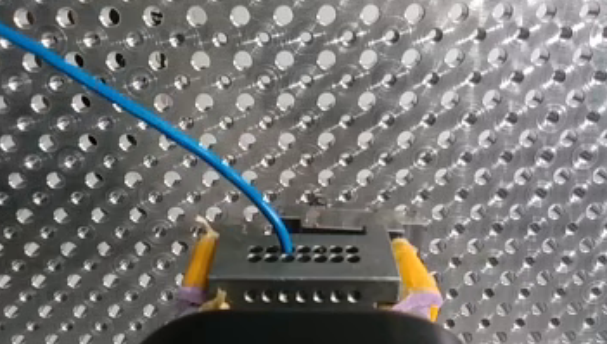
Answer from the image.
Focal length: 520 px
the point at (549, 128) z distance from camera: 25.9 cm
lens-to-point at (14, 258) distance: 28.4 cm
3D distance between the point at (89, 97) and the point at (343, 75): 12.3 cm
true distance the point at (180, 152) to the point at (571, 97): 19.4 cm
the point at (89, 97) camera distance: 25.3 cm
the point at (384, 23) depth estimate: 23.8 cm
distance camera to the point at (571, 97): 25.6 cm
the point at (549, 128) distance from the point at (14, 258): 28.8 cm
